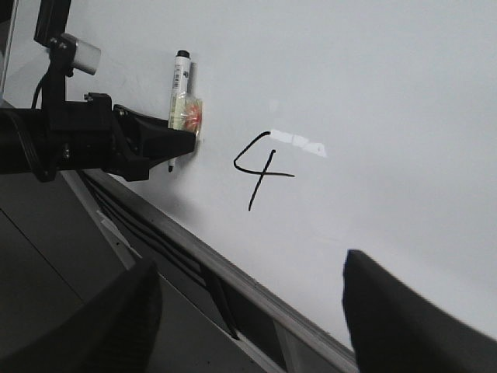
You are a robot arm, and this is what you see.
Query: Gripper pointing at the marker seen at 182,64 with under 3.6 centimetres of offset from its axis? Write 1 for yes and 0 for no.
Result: 0
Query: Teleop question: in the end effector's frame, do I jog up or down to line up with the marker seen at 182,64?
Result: It's up in the gripper's frame.
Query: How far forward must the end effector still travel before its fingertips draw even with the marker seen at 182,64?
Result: That'd be 32.9 centimetres.
